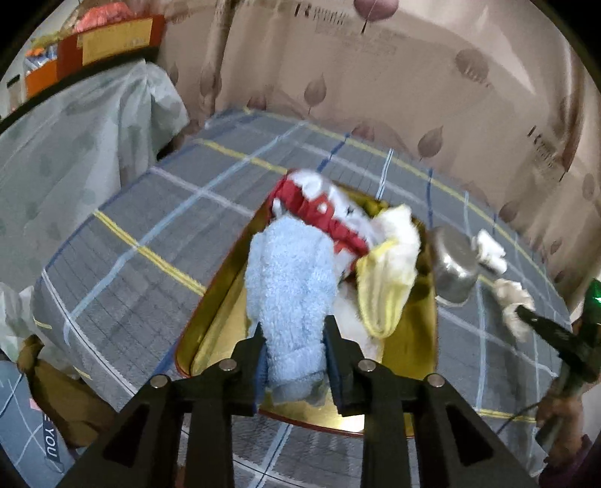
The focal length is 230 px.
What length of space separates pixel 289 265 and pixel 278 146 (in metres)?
0.331

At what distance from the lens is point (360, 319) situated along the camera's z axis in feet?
0.591

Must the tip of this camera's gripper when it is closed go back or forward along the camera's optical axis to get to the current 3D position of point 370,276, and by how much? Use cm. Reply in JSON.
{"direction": "forward", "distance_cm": 4.3}

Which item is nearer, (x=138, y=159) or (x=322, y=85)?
(x=322, y=85)

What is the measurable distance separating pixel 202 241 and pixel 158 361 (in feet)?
0.419

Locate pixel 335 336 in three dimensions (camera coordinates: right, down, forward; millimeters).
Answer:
(17, 35, 98)

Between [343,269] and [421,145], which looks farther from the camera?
[421,145]

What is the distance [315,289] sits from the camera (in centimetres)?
11.9

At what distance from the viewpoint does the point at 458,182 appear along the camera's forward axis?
44.3 cm

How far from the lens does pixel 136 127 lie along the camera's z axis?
1.614 ft

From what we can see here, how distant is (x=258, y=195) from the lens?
0.288m

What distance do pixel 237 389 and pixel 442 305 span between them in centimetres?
26.7

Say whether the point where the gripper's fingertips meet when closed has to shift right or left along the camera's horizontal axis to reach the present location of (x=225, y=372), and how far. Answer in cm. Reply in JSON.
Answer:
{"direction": "left", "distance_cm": 2.5}

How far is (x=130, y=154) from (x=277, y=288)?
741 millimetres

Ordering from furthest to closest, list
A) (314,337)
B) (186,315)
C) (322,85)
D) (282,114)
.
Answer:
(282,114)
(322,85)
(186,315)
(314,337)

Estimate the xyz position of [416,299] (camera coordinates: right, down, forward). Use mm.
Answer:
(119, 42, 205)

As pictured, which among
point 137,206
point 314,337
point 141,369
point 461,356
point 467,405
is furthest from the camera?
point 137,206

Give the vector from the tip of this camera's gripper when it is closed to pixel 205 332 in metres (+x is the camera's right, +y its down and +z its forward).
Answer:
(-0.069, 0.021, 0.028)

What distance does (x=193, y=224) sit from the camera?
0.236 metres

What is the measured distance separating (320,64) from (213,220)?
437 mm

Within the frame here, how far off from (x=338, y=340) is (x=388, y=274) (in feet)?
0.298

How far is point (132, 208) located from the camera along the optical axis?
0.229 meters

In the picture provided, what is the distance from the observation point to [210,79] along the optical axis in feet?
1.283

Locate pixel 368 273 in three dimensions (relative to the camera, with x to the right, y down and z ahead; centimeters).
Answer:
(5.6, 1.2, 17.4)

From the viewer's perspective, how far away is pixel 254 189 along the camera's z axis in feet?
0.964

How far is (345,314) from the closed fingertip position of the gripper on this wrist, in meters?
0.061
